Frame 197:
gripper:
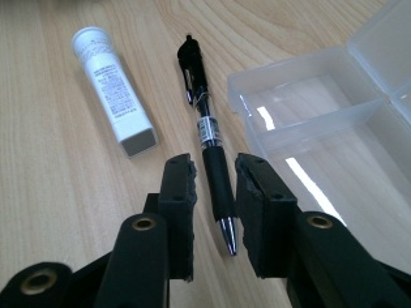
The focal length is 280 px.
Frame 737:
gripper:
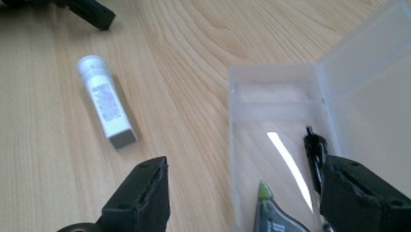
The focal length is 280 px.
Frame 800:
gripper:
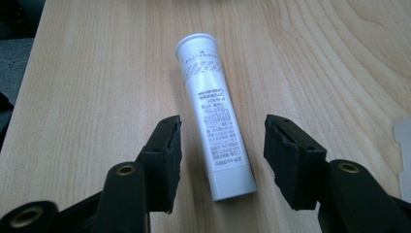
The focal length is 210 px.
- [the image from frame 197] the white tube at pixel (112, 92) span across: 1.8 centimetres
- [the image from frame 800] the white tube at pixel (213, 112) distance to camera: 10.3 centimetres
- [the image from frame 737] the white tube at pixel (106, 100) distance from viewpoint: 22.0 centimetres
